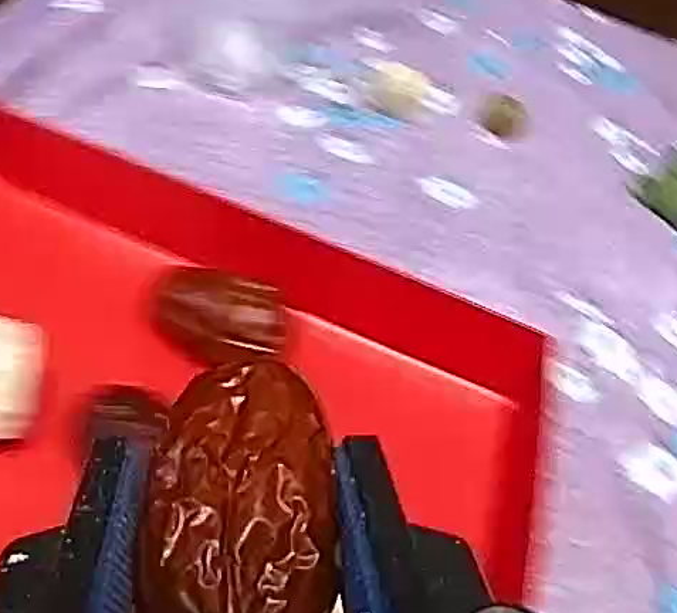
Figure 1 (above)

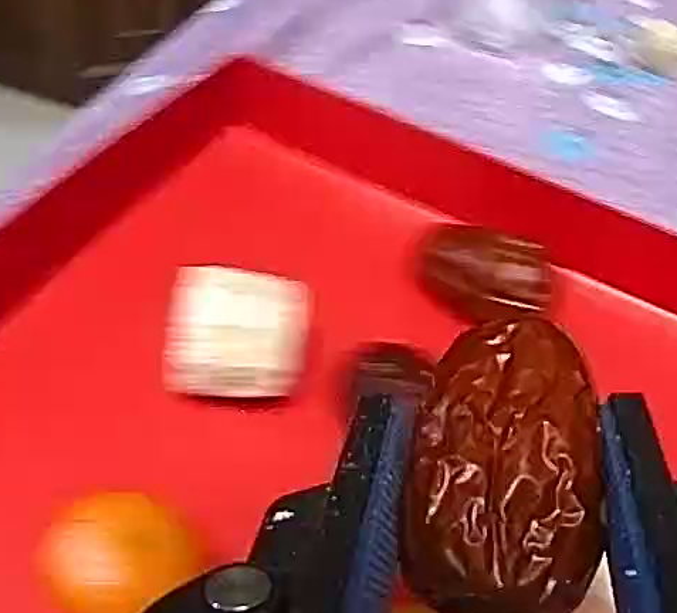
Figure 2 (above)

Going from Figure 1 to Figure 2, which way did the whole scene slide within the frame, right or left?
right
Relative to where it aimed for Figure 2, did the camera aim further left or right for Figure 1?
right
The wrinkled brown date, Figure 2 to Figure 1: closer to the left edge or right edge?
left edge
